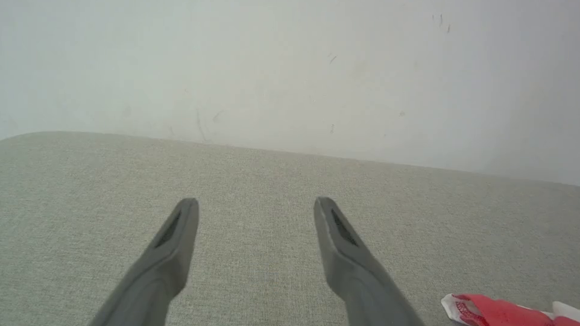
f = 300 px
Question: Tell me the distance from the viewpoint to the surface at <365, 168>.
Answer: 434 millimeters

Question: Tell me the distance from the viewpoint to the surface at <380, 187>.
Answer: 382 millimeters

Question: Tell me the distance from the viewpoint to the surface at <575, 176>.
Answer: 675 millimeters

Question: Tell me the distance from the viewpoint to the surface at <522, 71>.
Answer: 549 millimeters

